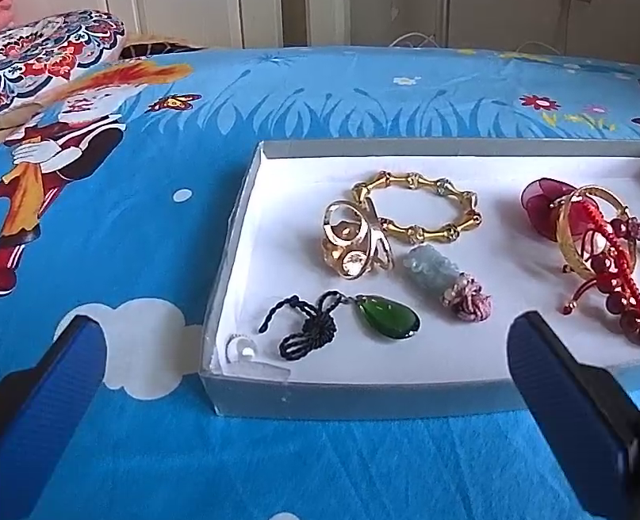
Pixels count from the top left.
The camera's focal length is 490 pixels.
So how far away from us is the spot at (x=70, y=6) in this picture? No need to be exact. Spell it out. thirty-four inches
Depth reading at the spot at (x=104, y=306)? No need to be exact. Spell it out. nine inches
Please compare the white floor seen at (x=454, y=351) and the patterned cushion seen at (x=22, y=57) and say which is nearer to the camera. the white floor
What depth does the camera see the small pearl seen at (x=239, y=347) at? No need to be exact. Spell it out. eight inches
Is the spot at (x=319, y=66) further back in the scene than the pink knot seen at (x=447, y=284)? yes
